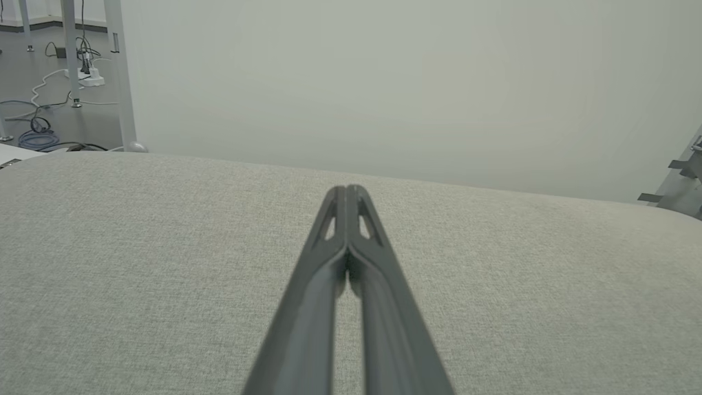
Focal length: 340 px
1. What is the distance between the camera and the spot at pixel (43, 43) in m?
2.001 metres
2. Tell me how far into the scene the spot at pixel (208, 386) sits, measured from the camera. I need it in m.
0.201 metres
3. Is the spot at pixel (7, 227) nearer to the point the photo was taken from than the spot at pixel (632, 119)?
Yep
